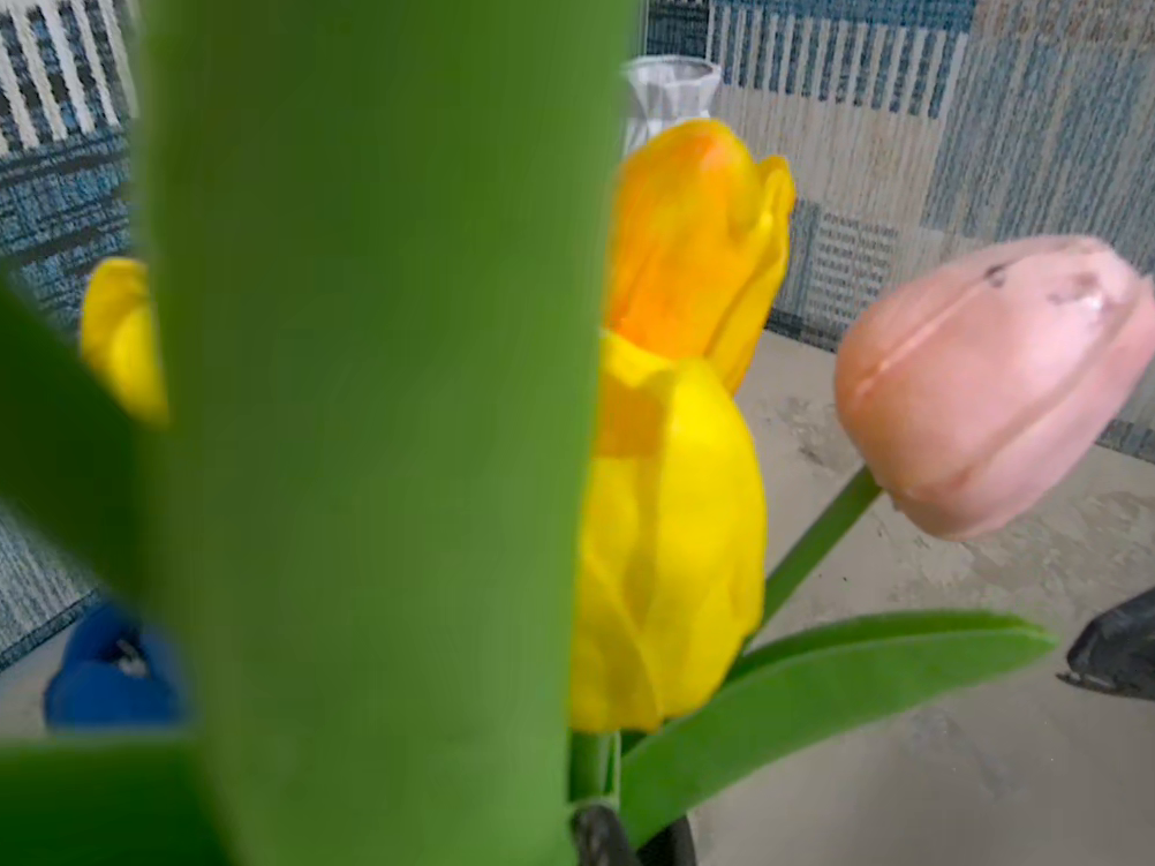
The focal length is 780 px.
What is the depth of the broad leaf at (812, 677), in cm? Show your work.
Actual size ≈ 1.7 cm
Edges: (793, 636), (838, 732)
Size in the image = √((838 - 793)² + (732 - 636)²) = 106 px
Distance = focal length × actual size / size in the image = 780 × 1.7 / 106 = 12.5 cm
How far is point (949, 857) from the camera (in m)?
0.36
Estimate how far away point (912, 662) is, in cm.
11.8
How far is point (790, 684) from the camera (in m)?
0.13
